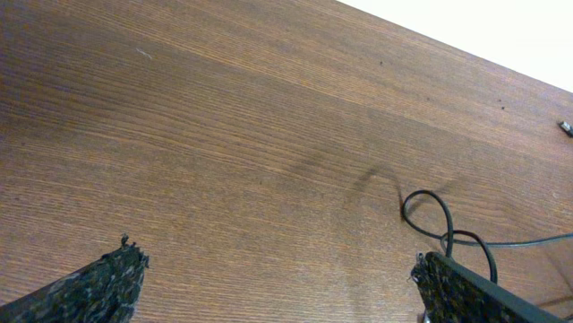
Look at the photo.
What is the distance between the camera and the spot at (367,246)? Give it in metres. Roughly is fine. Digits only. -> 0.28
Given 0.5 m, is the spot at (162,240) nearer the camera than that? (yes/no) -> Yes
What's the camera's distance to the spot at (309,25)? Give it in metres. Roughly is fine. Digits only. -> 0.35
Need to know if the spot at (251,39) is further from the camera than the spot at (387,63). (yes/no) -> No
